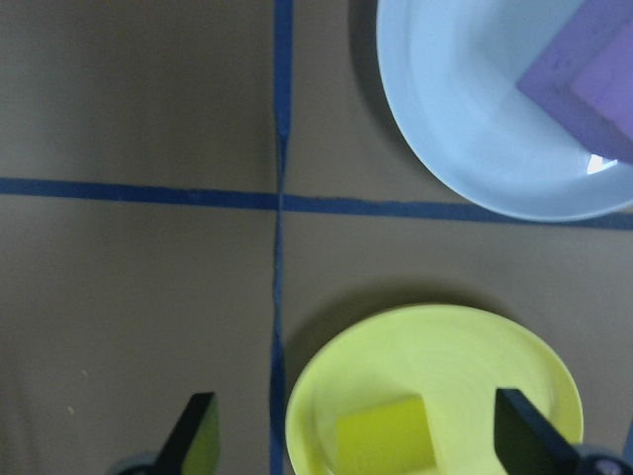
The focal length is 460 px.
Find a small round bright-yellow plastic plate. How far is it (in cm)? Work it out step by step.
Location: (495, 357)
Edge pixels: (293, 389), (577, 389)
Size in the image = 577 - 293 = 284 px
Real size: about 17.5 cm
Distance = focal length * real size / size in the image = 460 * 17.5 / 284 = 28.3 cm
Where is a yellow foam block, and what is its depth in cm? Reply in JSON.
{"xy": [387, 433], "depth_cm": 28.8}
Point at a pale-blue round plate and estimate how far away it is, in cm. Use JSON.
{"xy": [465, 130], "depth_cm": 24.8}
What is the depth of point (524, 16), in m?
0.23
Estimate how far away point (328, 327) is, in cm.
29.5
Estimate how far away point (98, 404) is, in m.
0.33
